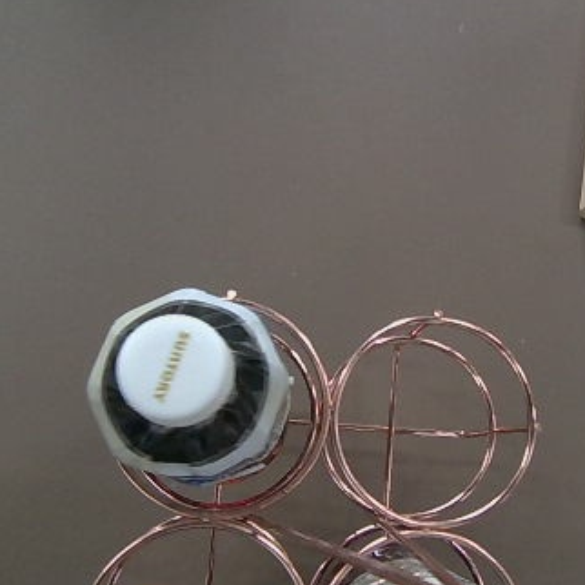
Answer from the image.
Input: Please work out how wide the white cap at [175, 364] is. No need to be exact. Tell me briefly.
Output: About 3 centimeters across.
